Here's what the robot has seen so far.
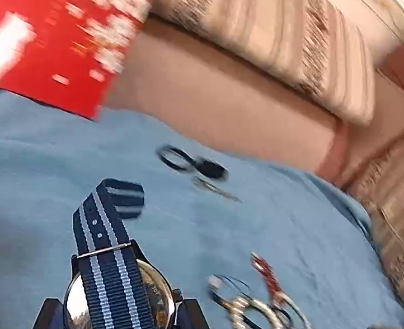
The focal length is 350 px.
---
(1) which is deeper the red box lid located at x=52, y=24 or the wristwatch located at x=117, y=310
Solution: The red box lid.
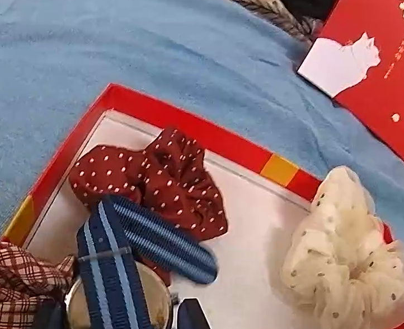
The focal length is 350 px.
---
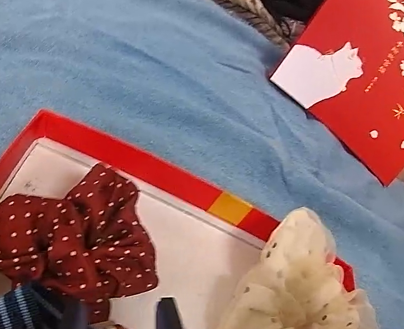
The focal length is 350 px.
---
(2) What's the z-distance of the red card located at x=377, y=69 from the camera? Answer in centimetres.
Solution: Approx. 42.4cm.
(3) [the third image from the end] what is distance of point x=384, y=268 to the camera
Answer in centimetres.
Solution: Approx. 72.4cm.
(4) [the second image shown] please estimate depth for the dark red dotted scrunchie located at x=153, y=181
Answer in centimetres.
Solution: Approx. 17.0cm.
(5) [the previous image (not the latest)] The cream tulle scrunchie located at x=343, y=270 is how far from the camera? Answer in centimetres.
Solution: Approx. 19.8cm.
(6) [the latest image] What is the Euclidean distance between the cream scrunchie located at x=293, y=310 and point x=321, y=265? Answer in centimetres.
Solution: Approx. 4.4cm.
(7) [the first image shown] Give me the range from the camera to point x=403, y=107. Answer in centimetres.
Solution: Approx. 86.8cm.
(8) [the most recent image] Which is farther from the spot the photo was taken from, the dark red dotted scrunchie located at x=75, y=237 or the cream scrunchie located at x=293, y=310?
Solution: The cream scrunchie.
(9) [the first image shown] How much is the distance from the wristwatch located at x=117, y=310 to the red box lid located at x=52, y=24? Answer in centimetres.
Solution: Approx. 45.8cm.
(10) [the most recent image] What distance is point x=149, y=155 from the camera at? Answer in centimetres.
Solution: Approx. 21.2cm.
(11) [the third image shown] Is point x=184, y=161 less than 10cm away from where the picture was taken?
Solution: No.
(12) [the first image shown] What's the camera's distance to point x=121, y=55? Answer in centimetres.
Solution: Approx. 49.3cm.
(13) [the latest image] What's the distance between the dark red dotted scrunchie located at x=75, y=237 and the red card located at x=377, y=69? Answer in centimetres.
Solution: Approx. 45.0cm.
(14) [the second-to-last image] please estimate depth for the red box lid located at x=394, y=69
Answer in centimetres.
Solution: Approx. 44.8cm.
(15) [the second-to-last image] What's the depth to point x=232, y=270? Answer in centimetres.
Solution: Approx. 19.8cm.
